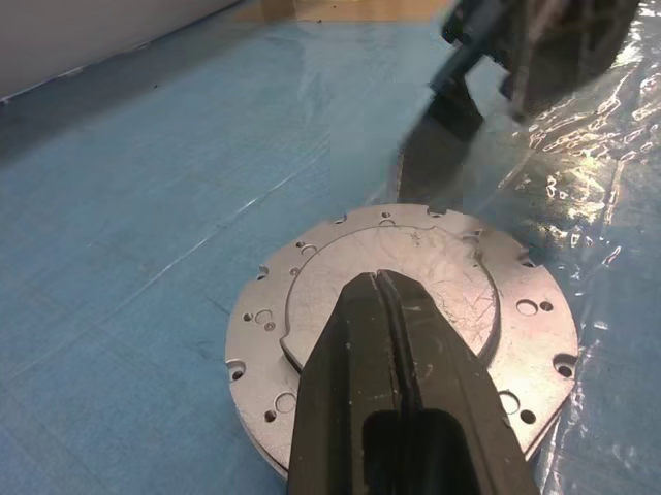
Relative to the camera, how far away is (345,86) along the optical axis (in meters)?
0.338

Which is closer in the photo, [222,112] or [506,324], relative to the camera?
[506,324]

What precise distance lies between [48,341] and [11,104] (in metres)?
0.417

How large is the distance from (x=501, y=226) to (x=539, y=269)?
79 mm

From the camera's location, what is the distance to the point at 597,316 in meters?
0.149

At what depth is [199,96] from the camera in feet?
1.236

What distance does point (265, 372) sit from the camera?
0.346ft

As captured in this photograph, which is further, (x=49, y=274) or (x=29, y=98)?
(x=29, y=98)

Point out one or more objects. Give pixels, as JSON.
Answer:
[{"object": "lid", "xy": [341, 278]}]

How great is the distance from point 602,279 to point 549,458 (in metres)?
0.078

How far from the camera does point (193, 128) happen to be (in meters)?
0.325

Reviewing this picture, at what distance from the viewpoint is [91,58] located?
1.769 feet

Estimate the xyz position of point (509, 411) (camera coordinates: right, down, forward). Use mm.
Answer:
(41, 37, 95)

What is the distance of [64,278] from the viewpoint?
209 millimetres

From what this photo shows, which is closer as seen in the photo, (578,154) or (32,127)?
(578,154)

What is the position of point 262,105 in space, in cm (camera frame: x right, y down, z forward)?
(-5.7, -12.2, 33.7)

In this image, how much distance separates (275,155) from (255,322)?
178 millimetres

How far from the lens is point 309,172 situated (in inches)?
9.82
